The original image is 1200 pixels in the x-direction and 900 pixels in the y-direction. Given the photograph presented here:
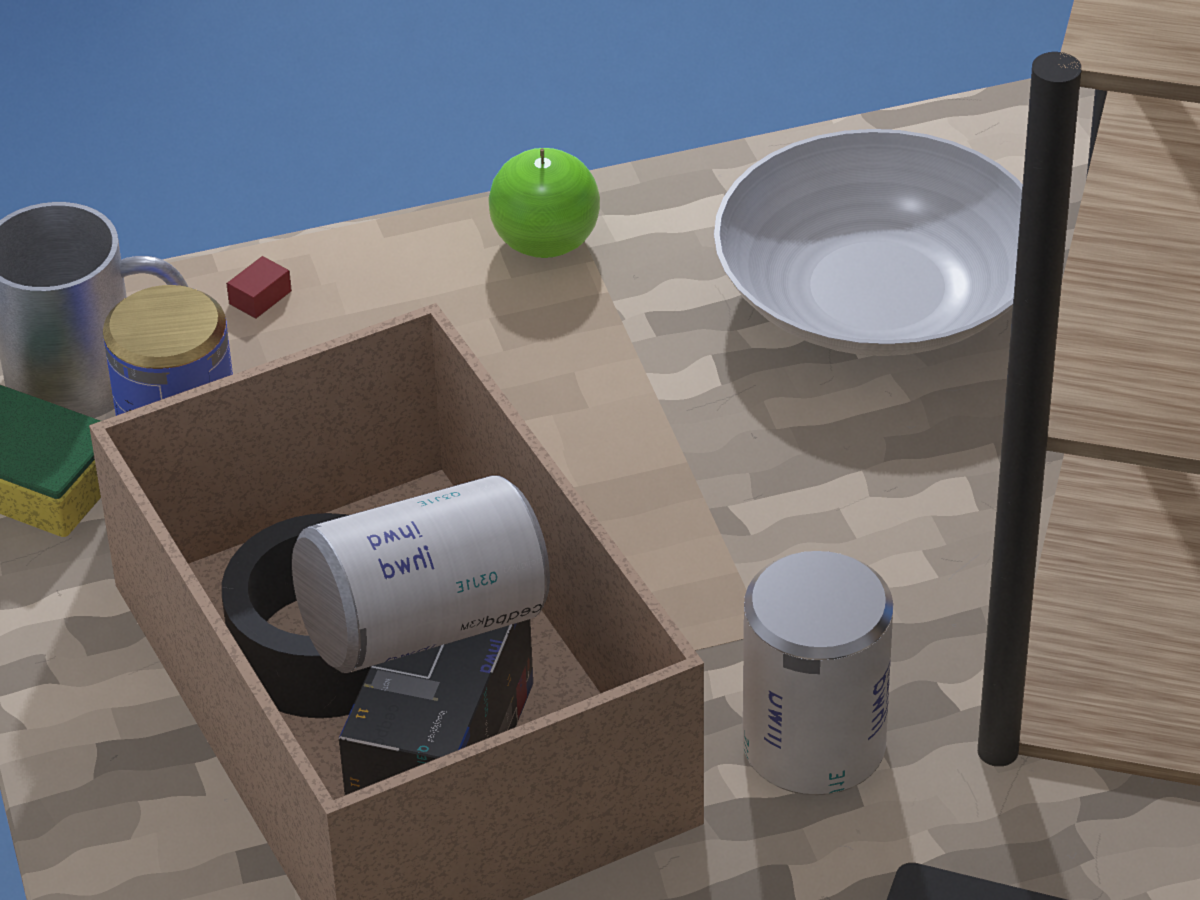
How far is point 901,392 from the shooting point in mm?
2027

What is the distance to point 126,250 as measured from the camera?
3.287m

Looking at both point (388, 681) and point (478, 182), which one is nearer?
point (388, 681)

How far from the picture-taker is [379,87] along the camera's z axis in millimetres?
3455

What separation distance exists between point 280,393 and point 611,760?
29.8 cm

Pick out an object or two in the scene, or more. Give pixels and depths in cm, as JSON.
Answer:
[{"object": "block", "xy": [259, 287], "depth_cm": 207.8}]

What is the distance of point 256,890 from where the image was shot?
5.818ft

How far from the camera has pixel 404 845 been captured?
169.3 cm

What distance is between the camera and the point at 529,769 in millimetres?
1702

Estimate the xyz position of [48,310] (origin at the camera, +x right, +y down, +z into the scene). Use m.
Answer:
(-0.305, -0.077, 1.963)

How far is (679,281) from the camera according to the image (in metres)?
2.101

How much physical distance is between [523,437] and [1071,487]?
32.5 centimetres

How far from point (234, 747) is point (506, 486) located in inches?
7.60

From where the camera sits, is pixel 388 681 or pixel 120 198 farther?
pixel 120 198

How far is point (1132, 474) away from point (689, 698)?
0.360 metres

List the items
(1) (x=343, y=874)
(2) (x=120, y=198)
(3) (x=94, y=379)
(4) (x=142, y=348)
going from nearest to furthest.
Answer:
(1) (x=343, y=874), (4) (x=142, y=348), (3) (x=94, y=379), (2) (x=120, y=198)

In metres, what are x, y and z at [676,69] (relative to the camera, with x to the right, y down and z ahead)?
(0.075, -0.372, 3.466)

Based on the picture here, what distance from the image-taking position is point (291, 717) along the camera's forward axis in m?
1.852
